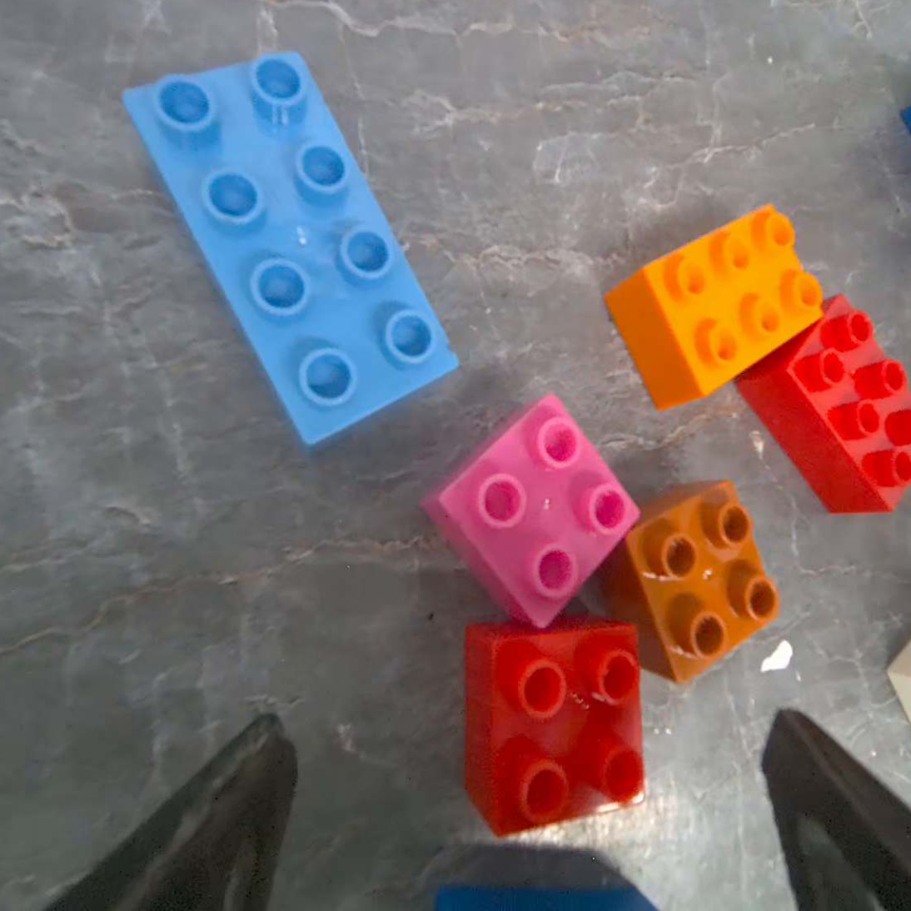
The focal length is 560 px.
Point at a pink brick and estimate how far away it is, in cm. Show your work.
Location: (532, 510)
Edge pixels: (483, 449), (592, 574)
Apparent span = √((592 − 483)² + (574 − 449)²) = 166 px
True span ≈ 3.2 cm
Depth = focal length × true span ÷ apparent span = 560 × 3.2 ÷ 166 = 10.8 cm
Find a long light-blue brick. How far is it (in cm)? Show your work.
Location: (287, 249)
Edge pixels: (212, 272), (370, 189)
Apparent span = √((370 − 212)² + (272 − 189)²) = 178 px
True span ≈ 3.1 cm
Depth = focal length × true span ÷ apparent span = 560 × 3.1 ÷ 178 = 9.8 cm
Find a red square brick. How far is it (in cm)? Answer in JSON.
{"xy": [554, 721], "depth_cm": 10.4}
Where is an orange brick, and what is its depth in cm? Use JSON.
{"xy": [717, 306], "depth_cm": 13.4}
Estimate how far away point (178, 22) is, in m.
0.116
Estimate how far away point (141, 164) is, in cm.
11.0
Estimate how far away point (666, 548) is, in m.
0.114
